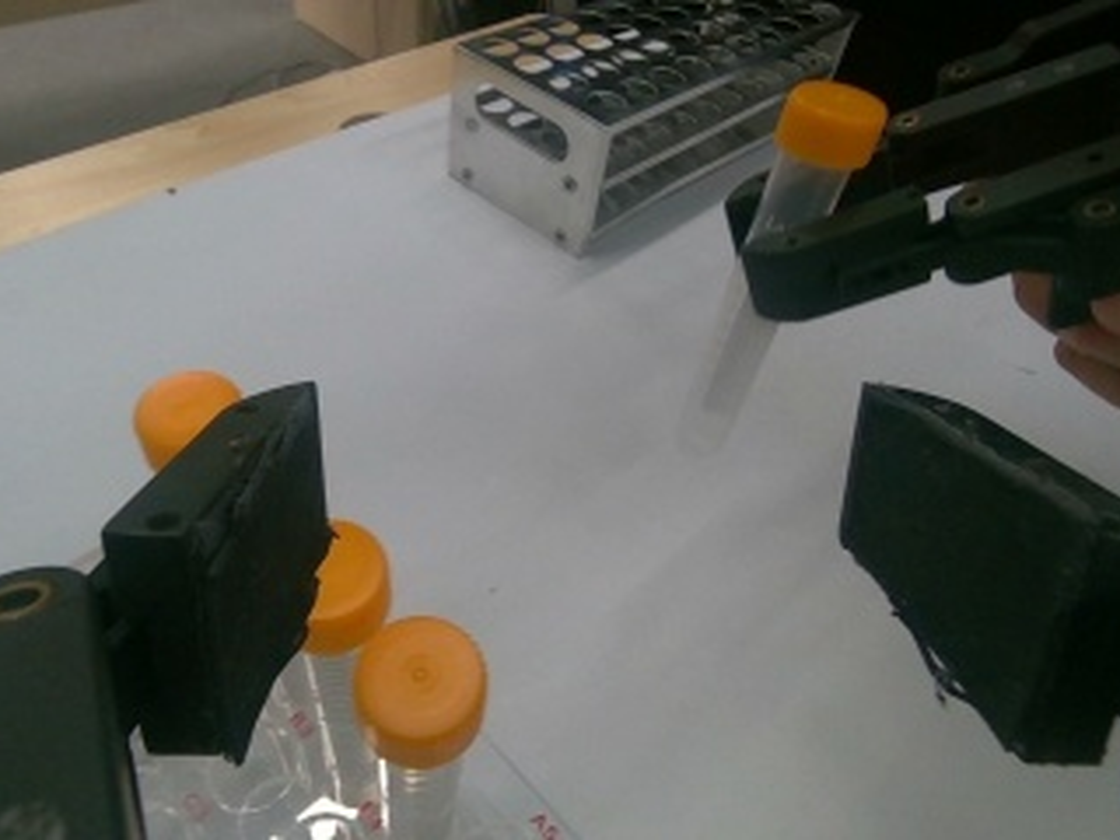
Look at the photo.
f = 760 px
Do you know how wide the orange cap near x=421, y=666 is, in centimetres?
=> About 1.9 cm across.
